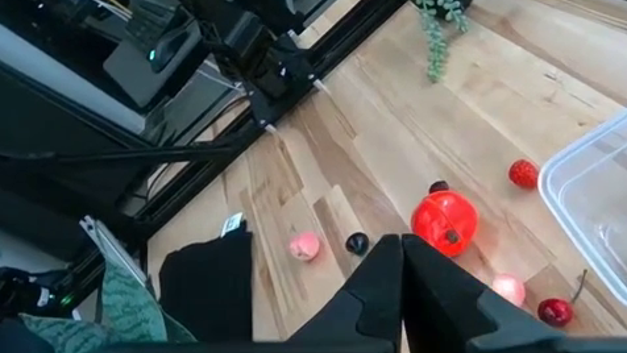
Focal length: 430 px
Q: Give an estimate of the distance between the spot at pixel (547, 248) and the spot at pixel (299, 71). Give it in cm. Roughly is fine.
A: About 47 cm.
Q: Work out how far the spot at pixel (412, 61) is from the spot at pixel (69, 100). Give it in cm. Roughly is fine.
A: About 336 cm.
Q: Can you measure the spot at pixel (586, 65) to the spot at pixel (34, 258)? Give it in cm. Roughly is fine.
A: About 305 cm.
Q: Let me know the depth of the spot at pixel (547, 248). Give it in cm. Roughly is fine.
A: About 33 cm.
